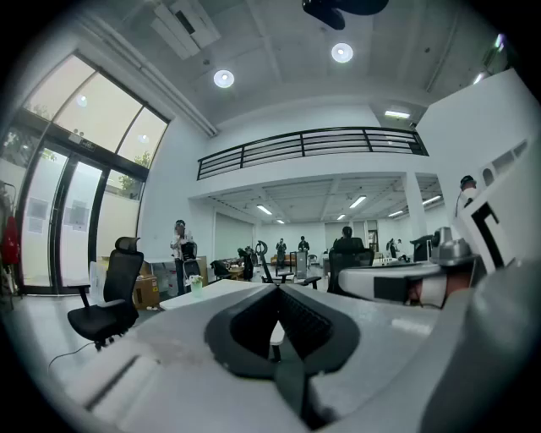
Point to any table, then give the depth in meters. Not visible? Then just say "NOT_FOUND".
=> column 211, row 293, 0.8 meters
